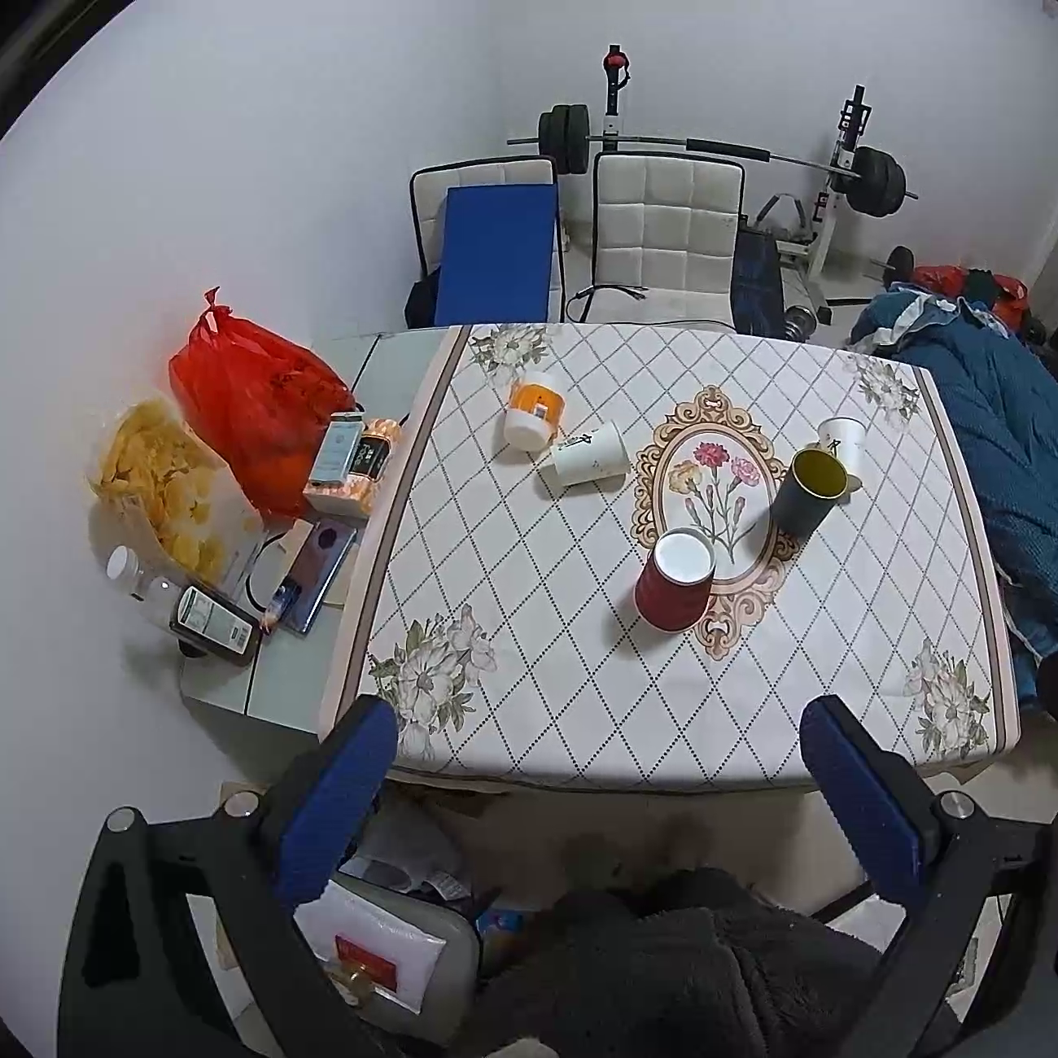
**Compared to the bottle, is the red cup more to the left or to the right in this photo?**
right

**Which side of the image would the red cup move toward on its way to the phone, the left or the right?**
left

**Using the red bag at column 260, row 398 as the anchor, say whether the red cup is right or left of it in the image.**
right

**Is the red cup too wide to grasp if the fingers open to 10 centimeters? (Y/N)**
N

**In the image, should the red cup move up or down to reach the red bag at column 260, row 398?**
up

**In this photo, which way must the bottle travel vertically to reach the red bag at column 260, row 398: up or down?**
up

